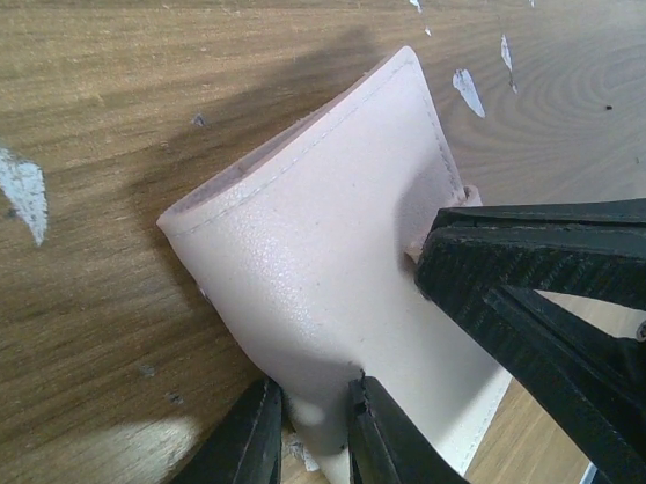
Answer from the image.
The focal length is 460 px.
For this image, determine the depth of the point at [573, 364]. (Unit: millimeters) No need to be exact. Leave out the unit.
101
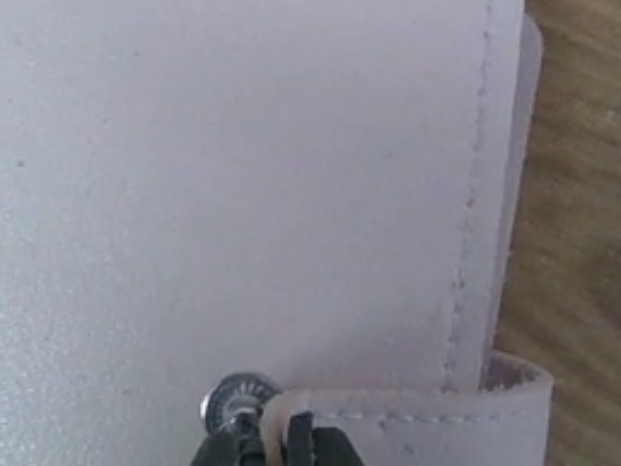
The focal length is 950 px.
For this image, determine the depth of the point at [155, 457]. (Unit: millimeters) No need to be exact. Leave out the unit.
103
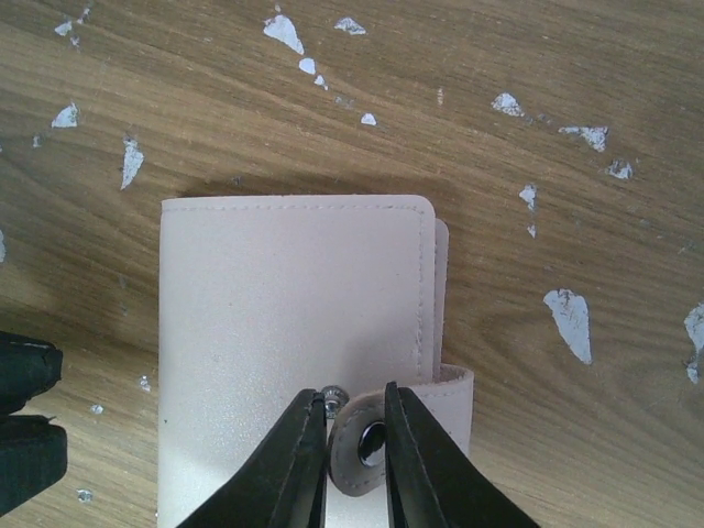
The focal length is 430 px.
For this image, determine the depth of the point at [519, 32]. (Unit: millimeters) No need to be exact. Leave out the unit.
118
